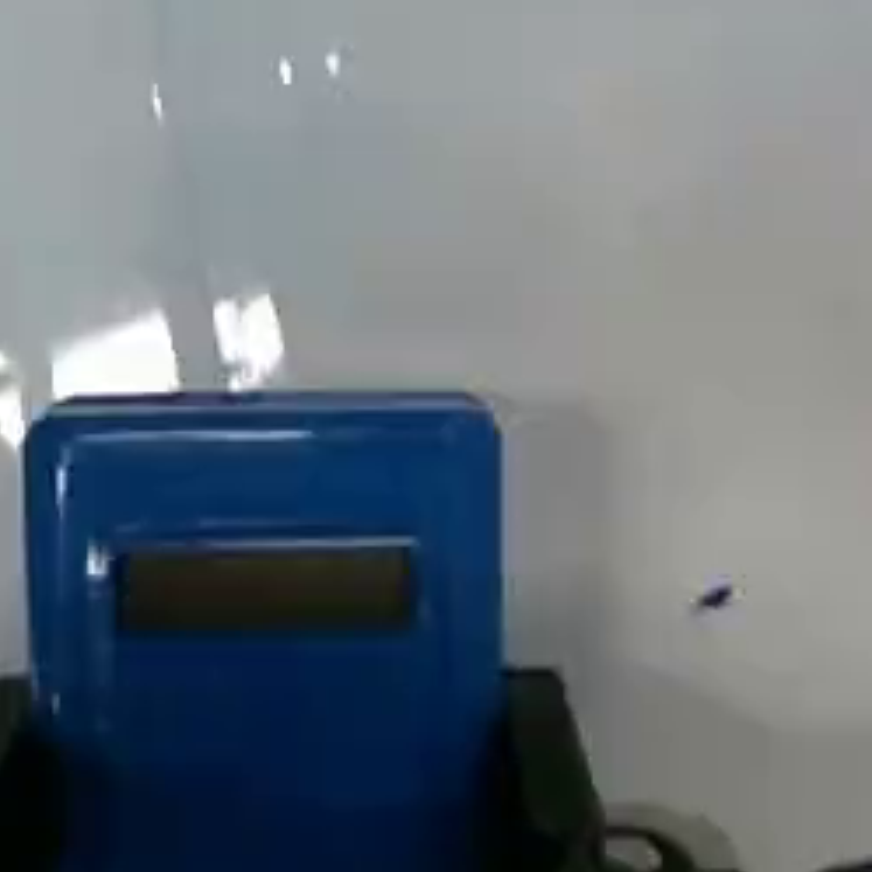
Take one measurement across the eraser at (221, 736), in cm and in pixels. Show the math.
True size ≈ 4.3 cm
Opposite edges: (49, 738), (490, 734)
Apparent size = √((490 - 49)² + (738 - 734)²) = 441 px
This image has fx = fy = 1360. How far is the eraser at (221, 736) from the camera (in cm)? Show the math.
Depth = focal length × true size / apparent size = 1360 × 4.3 / 441 = 13.3 cm
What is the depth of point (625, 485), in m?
0.17
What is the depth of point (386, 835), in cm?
13.3
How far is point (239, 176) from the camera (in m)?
0.18
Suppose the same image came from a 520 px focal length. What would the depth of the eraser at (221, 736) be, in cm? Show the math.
Depth = focal length × true size / apparent size = 520 × 4.3 / 441 = 5.1 cm
